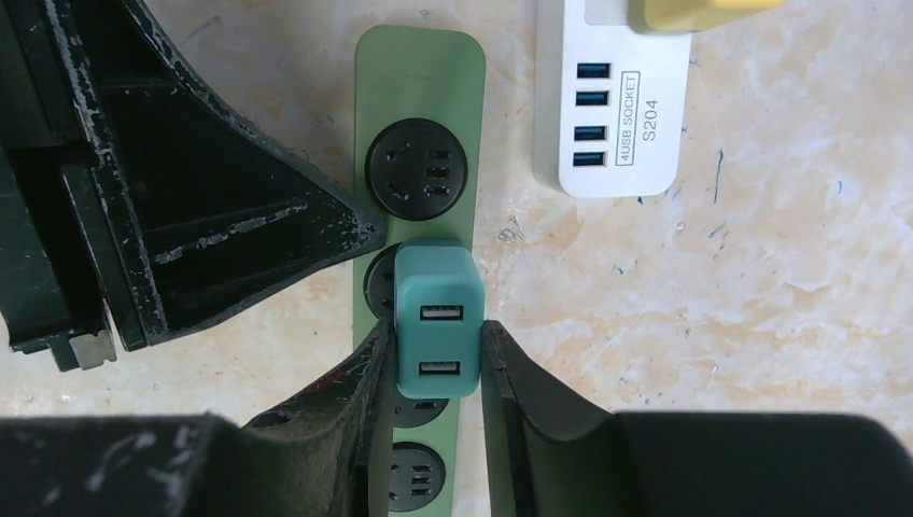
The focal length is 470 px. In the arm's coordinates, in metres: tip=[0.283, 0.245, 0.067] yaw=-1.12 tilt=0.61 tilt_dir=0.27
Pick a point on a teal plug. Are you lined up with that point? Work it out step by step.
Teal plug: pixel (436, 296)
Where the gripper would land, going straight down: (444, 325)
Offset right in the picture ≈ -0.003 m
Offset up in the picture ≈ 0.014 m
Picture right, in the arm's axes = (cos(yaw), sin(yaw)) = (cos(-1.12), sin(-1.12)) = (0.436, -0.900)
Picture up, in the arm's axes = (-sin(yaw), cos(yaw)) = (0.900, 0.436)
Move = offset right * picture right + offset up * picture up = -0.003 * (0.436, -0.900) + 0.014 * (0.900, 0.436) = (0.011, 0.009) m
New position = tip + move = (0.283, 0.245) + (0.011, 0.009) = (0.294, 0.254) m
Distance to move = sqrt(0.011^2 + 0.009^2) = 0.014 m
Lined up (within 0.02 m)? 0.014 < 0.02, so yes
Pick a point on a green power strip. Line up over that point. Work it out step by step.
Green power strip: pixel (420, 87)
Where the gripper would land, going straight down: (444, 325)
Offset right in the picture ≈ -0.004 m
Offset up in the picture ≈ 0.074 m
Picture right, in the arm's axes = (cos(yaw), sin(yaw)) = (cos(-1.12), sin(-1.12)) = (0.436, -0.900)
Picture up, in the arm's axes = (-sin(yaw), cos(yaw)) = (0.900, 0.436)
Move = offset right * picture right + offset up * picture up = -0.004 * (0.436, -0.900) + 0.074 * (0.900, 0.436) = (0.065, 0.036) m
New position = tip + move = (0.283, 0.245) + (0.065, 0.036) = (0.348, 0.281) m
Distance to move = sqrt(0.065^2 + 0.036^2) = 0.074 m
Already lined up (within 0.02 m)? 0.074 >= 0.02, so no
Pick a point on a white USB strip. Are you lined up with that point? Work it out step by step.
White USB strip: pixel (608, 108)
Where the gripper would land, going straight down: (444, 325)
Offset right in the picture ≈ 0.064 m
Offset up in the picture ≈ 0.069 m
Picture right, in the arm's axes = (cos(yaw), sin(yaw)) = (cos(-1.12), sin(-1.12)) = (0.436, -0.900)
Picture up, in the arm's axes = (-sin(yaw), cos(yaw)) = (0.900, 0.436)
Move = offset right * picture right + offset up * picture up = 0.064 * (0.436, -0.900) + 0.069 * (0.900, 0.436) = (0.090, -0.028) m
New position = tip + move = (0.283, 0.245) + (0.090, -0.028) = (0.373, 0.217) m
Distance to move = sqrt(0.090^2 + (-0.028)^2) = 0.094 m
Lined up (within 0.02 m)? 0.094 >= 0.02, so no
